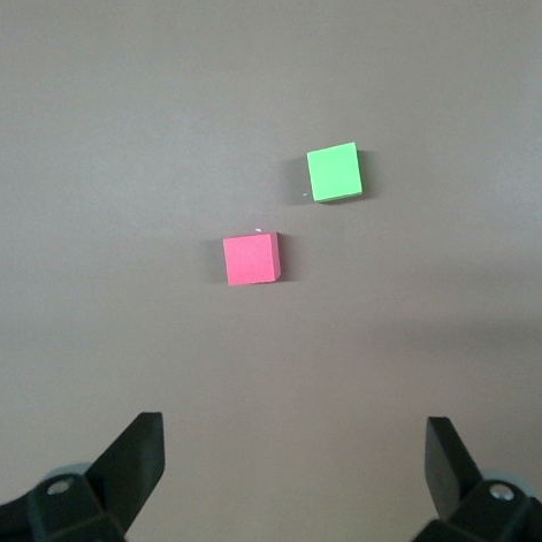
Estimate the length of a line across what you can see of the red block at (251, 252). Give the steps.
Physical size ≈ 6.2 cm
Endpoints: (250, 234), (254, 284)
Size in the image = √((254 − 250)² + (284 − 234)²) = 50 px
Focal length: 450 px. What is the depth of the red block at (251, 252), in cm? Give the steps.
Distance from the camera = focal length × physical size ÷ size in the image = 450 × 6.2 ÷ 50 = 55.8 cm
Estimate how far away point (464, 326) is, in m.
0.61
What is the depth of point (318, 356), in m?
0.63
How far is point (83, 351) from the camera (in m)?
0.64
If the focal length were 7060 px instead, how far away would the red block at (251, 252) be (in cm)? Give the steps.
Distance from the camera = focal length × physical size ÷ size in the image = 7060 × 6.2 ÷ 50 = 875.4 cm
